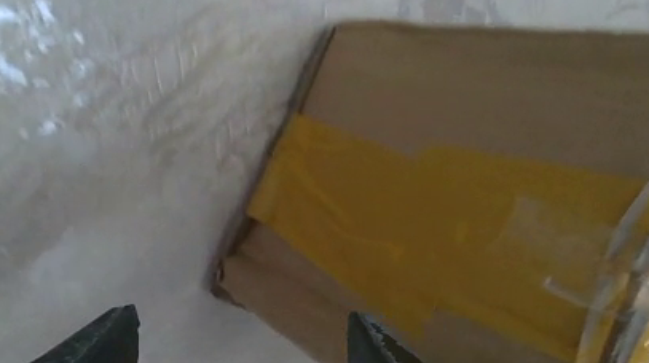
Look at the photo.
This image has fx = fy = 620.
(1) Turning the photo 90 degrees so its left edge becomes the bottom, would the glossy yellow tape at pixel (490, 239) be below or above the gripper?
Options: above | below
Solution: above
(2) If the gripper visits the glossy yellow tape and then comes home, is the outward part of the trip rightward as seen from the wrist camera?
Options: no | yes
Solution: yes
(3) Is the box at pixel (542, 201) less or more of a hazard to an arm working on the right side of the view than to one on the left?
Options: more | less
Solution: more
